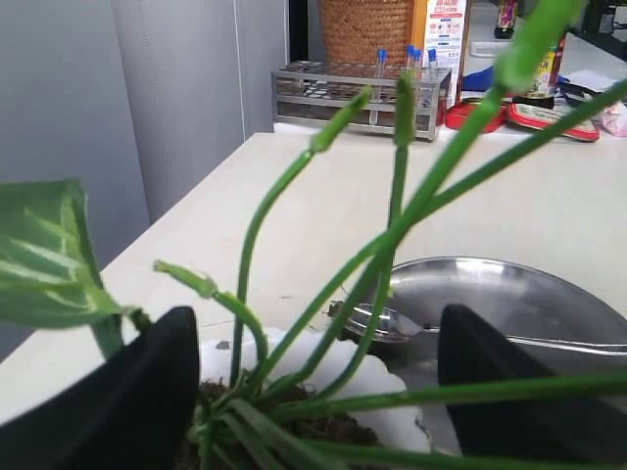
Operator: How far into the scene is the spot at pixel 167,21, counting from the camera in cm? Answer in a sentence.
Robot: The photo places the spot at pixel 167,21 at a depth of 107.3cm.
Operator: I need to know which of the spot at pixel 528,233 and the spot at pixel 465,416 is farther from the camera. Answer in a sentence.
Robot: Between the spot at pixel 528,233 and the spot at pixel 465,416, the more distant from the lens is the spot at pixel 528,233.
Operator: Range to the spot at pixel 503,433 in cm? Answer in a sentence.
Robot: Relative to the camera, the spot at pixel 503,433 sits at a depth of 8.3cm.
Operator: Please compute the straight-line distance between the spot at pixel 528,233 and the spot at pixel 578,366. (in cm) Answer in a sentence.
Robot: A straight line from the spot at pixel 528,233 to the spot at pixel 578,366 would be 19.4cm long.
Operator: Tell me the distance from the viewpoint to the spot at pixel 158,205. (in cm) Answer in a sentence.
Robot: The camera sees the spot at pixel 158,205 at a depth of 109.3cm.
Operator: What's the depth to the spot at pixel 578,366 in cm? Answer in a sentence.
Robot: The camera sees the spot at pixel 578,366 at a depth of 30.8cm.
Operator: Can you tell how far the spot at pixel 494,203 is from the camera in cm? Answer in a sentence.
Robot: In camera coordinates, the spot at pixel 494,203 has a depth of 54.4cm.
